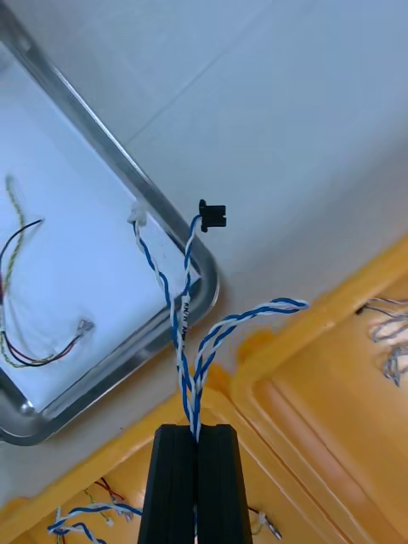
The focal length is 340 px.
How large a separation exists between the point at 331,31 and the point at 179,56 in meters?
0.120

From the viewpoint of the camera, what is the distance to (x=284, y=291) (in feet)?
0.962

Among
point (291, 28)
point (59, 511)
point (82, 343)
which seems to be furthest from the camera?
point (59, 511)

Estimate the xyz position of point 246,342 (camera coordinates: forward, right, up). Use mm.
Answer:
(301, 45, -63)

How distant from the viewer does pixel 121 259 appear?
0.296 meters

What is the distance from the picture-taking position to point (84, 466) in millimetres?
260

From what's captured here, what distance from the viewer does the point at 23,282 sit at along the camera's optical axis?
308mm

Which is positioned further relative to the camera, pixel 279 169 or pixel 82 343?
pixel 82 343

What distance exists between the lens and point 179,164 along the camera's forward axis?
0.931ft

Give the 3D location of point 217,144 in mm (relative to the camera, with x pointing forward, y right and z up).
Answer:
(279, 17, 106)

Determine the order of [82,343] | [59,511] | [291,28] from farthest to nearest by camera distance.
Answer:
[59,511] → [82,343] → [291,28]

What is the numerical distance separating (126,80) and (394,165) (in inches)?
9.13

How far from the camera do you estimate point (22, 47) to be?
0.908 ft

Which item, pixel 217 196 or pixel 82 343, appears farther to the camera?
pixel 82 343

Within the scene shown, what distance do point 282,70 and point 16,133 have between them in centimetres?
23.0

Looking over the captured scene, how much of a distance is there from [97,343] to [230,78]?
25.7 centimetres

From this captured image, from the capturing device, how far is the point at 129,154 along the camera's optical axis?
11.14 inches

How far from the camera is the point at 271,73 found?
0.268 meters

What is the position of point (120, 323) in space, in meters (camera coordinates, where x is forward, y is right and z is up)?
(0.305, -0.069, -0.047)

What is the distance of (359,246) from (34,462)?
0.379m

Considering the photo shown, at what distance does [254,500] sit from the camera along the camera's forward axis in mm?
322

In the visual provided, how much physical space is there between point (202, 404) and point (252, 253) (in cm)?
12.9
